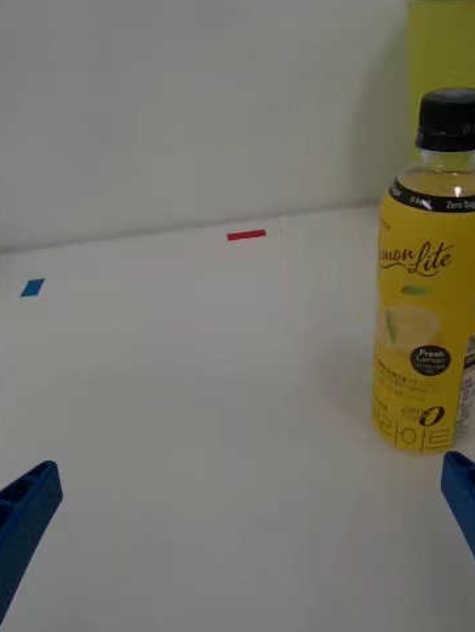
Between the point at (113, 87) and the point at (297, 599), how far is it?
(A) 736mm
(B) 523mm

B

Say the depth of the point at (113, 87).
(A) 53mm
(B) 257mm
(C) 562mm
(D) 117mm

C

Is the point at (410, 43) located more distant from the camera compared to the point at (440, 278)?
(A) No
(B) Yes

B

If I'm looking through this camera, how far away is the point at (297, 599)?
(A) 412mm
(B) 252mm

B

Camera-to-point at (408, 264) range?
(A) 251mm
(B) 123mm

A

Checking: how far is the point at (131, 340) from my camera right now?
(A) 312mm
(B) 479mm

B

